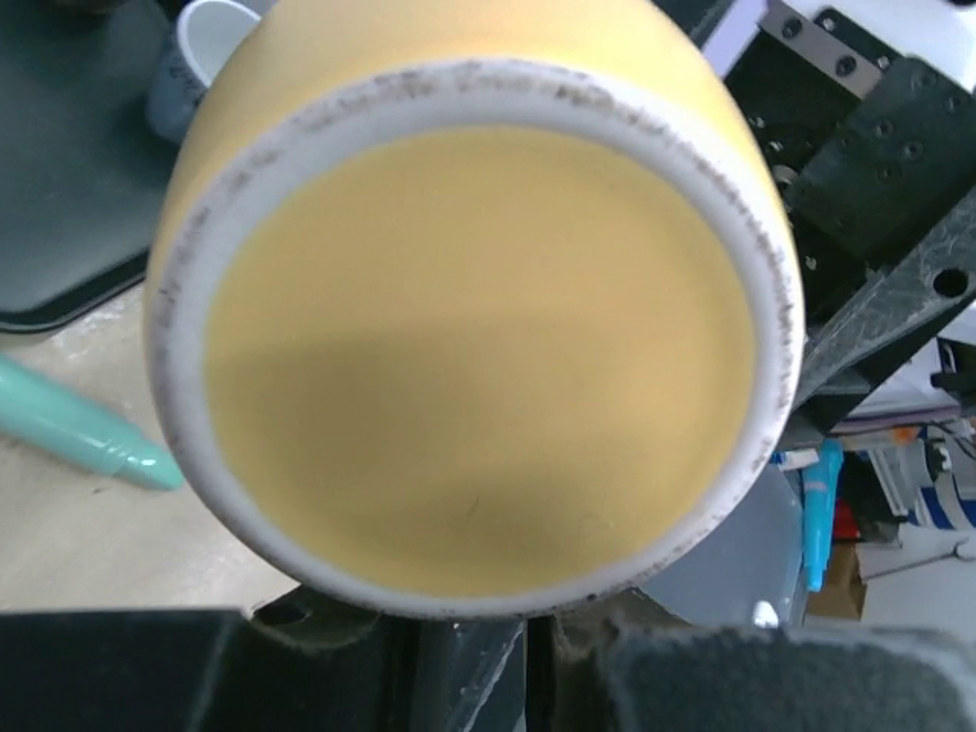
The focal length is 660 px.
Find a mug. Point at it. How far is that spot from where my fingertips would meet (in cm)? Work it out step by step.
Where the fingertips would meet: pixel (490, 479), depth ≈ 14.8 cm
Mug: pixel (476, 298), depth ≈ 5.9 cm
Ahead = object depth − fingertip depth = 5.9 − 14.8 = -8.9 cm
Right of the fingertips ≈ 0.4 cm
Down from the fingertips ≈ -3.1 cm
Distance = √(ahead² + right² + down²) = √((-8.9)² + 0.4² + (-3.1)²) = 9.4 cm
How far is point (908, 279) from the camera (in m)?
0.170
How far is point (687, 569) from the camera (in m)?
0.814
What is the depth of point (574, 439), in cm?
6.5
